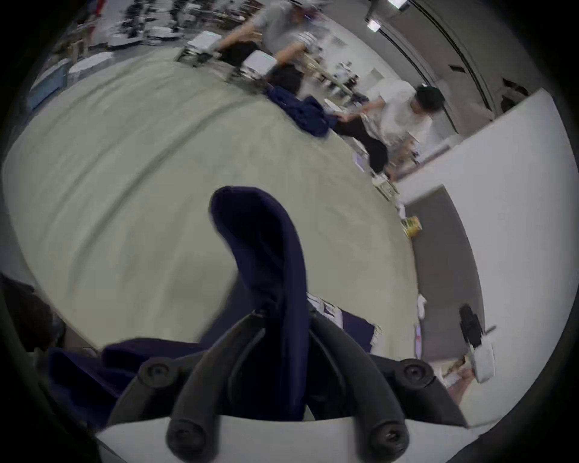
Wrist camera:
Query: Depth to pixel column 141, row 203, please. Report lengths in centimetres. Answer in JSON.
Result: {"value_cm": 20}
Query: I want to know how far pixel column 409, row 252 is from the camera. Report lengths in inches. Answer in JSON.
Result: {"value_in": 34}
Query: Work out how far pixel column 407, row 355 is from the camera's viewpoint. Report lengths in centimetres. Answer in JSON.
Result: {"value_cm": 50}
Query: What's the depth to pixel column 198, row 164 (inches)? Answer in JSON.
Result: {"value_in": 11}
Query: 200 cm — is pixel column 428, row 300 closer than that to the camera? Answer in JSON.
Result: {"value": true}
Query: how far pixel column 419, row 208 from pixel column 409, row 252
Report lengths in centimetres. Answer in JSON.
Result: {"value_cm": 40}
